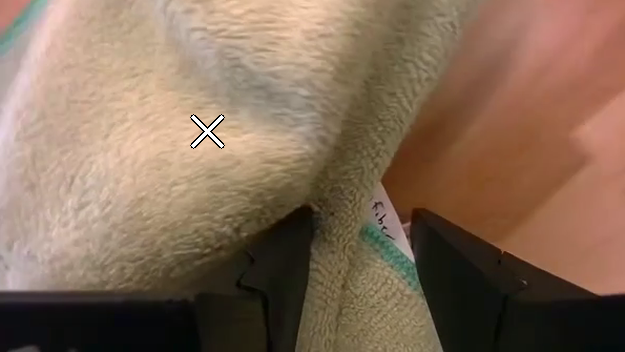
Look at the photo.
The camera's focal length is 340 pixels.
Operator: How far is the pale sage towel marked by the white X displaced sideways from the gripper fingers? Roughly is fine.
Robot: left 2 inches
